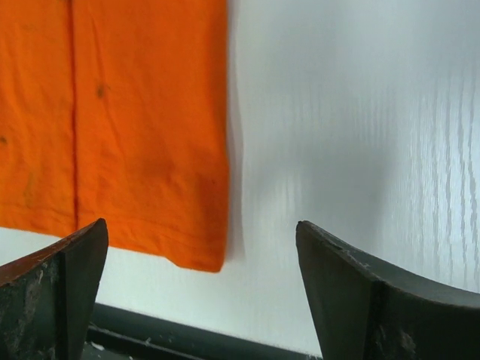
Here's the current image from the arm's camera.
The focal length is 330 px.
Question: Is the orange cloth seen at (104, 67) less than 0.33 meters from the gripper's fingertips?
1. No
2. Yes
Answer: 2

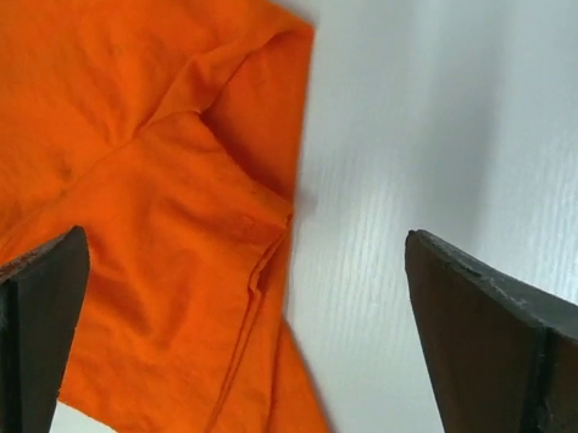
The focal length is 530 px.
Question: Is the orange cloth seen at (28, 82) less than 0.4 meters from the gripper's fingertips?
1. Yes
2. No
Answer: 1

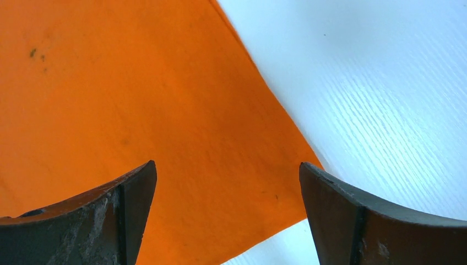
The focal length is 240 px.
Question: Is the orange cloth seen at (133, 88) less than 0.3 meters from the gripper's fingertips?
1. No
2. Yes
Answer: 2

